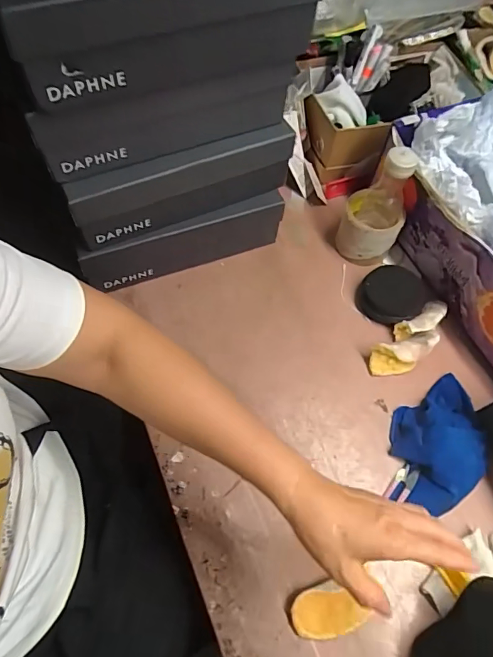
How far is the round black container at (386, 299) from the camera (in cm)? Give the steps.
Endpoints: (354, 295), (428, 295)
Actual span: about 11.0 cm
Span in pixels = 428 - 354 = 74 px
Focal length: about 450 px
Depth = focal length * actual span / span in pixels = 450 * 11.0 / 74 = 66.9 cm
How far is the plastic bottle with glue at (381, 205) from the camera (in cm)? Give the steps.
Endpoints: (402, 145), (359, 264)
Actual span: about 18.3 cm
Span in pixels = sqrt((402 - 359)^2 + (264 - 145)^2) = 127 px
Depth = focal length * actual span / span in pixels = 450 * 18.3 / 127 = 64.8 cm
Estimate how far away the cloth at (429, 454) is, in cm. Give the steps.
Endpoints: (441, 377), (440, 516)
Actual span: about 17.7 cm
Span in pixels = sqrt((441 - 440)^2 + (516 - 377)^2) = 139 px
Depth = focal length * actual span / span in pixels = 450 * 17.7 / 139 = 57.3 cm
